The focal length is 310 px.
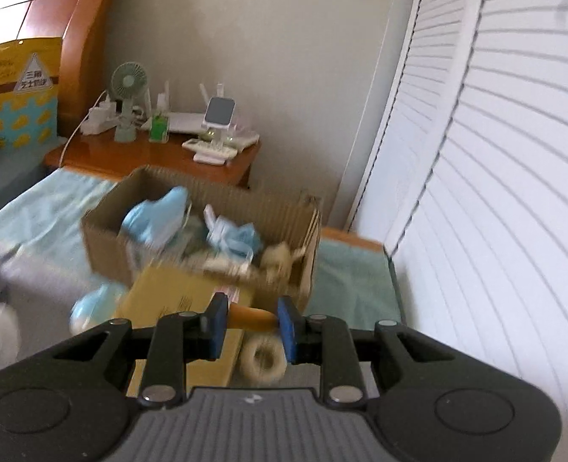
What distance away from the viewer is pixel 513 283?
192 millimetres

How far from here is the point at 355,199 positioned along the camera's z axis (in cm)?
97.7

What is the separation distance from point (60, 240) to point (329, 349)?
14.69 inches

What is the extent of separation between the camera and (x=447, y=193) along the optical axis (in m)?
0.338

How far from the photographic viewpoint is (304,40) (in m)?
0.778

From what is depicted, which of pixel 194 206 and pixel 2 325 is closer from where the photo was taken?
pixel 2 325

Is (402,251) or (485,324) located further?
(402,251)

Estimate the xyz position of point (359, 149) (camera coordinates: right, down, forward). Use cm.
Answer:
(23.1, -24.3, 91.6)

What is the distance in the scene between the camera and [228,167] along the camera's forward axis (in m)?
0.726

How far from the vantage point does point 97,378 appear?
54mm

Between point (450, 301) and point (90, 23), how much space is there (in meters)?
1.011

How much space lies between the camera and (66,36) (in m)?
0.620

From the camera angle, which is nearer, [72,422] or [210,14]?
[72,422]

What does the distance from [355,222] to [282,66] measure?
0.505 meters

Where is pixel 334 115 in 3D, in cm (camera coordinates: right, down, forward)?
(15.4, -34.0, 88.6)

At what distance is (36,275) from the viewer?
0.264 meters

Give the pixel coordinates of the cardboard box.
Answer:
(201, 230)

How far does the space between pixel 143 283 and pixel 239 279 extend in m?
0.078
